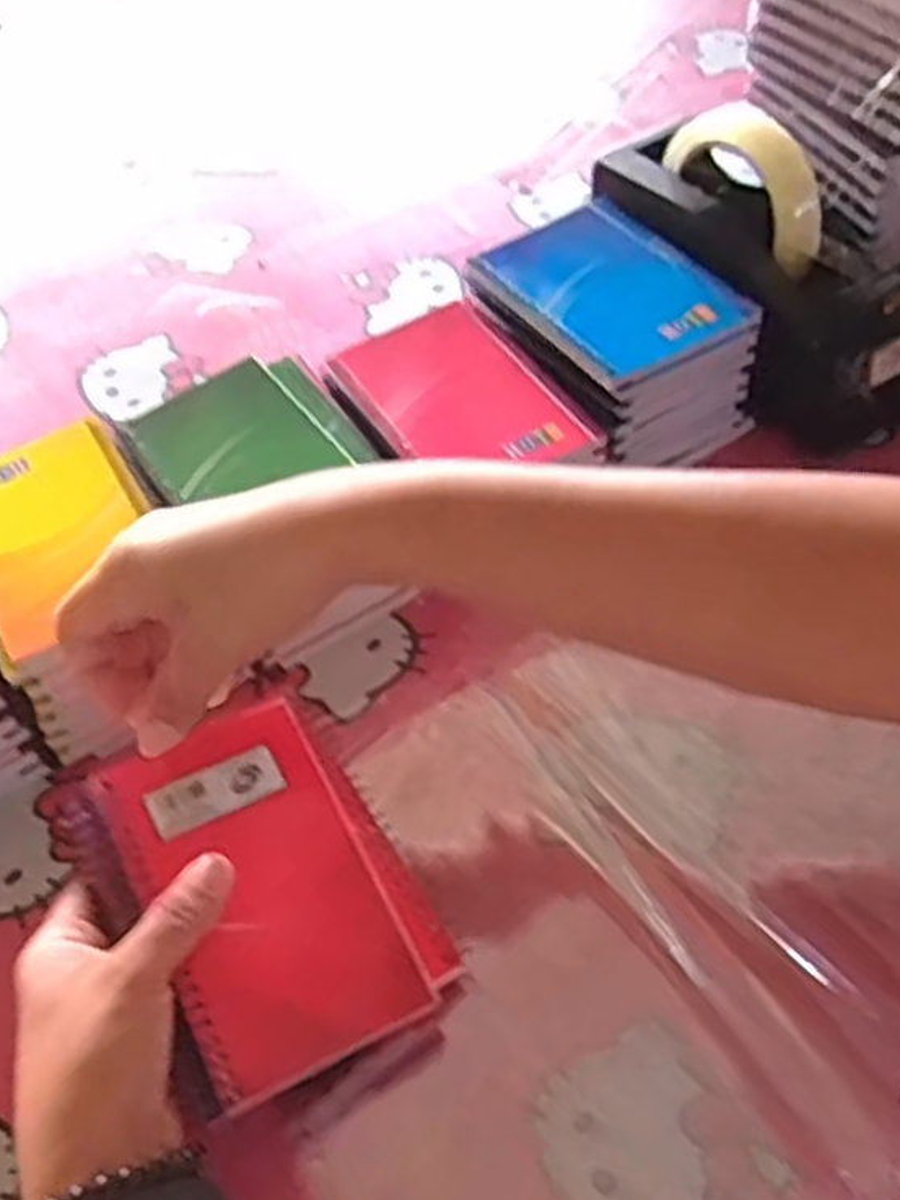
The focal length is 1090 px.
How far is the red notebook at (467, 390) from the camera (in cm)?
53.9
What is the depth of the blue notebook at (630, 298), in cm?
56.6
